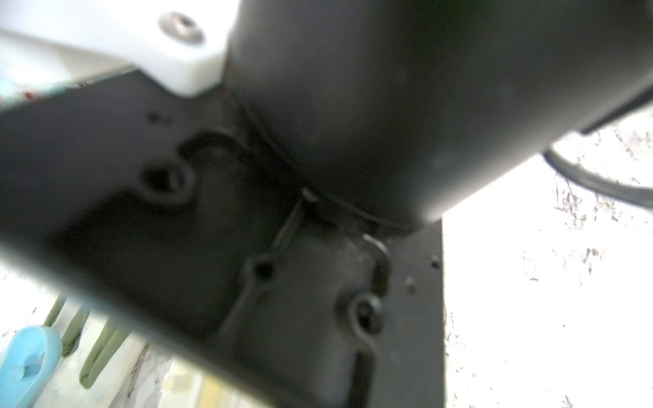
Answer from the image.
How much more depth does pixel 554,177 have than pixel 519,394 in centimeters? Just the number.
4.0
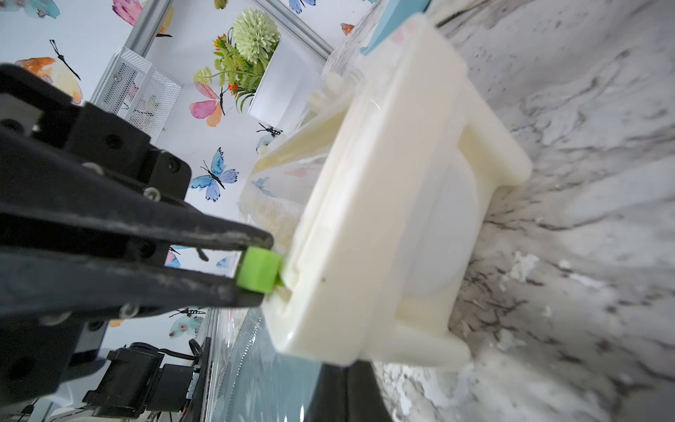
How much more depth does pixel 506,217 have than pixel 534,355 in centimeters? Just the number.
2.4
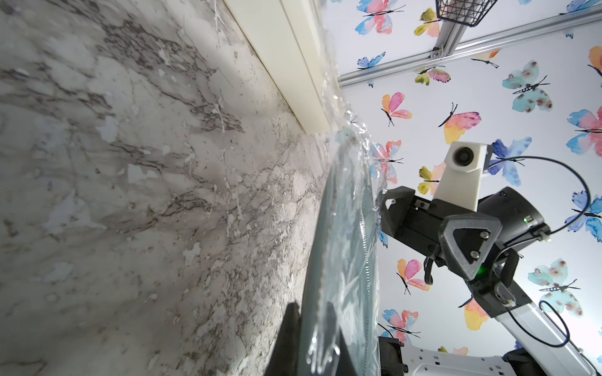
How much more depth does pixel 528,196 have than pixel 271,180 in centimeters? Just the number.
34.9
